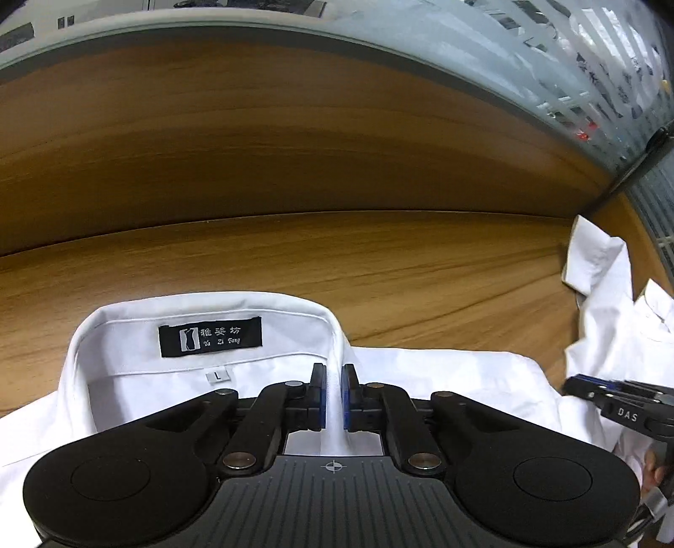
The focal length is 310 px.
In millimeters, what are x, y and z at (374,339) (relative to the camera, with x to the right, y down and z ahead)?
(25, 37, 218)

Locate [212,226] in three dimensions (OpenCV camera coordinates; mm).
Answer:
(-90, -42, 206)

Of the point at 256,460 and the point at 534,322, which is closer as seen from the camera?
the point at 256,460

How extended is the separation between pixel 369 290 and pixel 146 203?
6.91 inches

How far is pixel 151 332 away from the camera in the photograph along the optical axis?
140mm

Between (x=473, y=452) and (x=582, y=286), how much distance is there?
45.1 centimetres

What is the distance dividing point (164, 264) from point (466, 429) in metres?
0.188

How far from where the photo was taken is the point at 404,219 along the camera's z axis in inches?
11.17

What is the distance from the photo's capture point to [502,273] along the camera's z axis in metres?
0.316

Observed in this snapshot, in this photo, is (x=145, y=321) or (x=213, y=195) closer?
(x=145, y=321)

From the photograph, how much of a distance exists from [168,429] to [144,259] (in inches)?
5.46

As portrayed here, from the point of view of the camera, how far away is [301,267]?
22.1 centimetres

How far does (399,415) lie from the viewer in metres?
0.086

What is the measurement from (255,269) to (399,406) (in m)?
0.144

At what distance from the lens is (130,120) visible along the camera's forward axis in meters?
0.125

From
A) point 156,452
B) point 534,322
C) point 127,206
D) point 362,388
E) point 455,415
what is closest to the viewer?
point 156,452

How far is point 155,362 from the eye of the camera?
140mm

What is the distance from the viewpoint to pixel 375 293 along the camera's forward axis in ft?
0.770

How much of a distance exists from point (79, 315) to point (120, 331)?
49mm

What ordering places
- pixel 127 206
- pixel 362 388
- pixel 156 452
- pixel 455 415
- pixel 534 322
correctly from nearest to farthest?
pixel 156 452, pixel 455 415, pixel 362 388, pixel 127 206, pixel 534 322

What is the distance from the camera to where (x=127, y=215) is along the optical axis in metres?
0.182

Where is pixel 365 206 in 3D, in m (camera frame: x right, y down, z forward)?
(0.023, -0.072, 0.276)

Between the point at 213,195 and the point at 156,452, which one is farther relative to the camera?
the point at 213,195
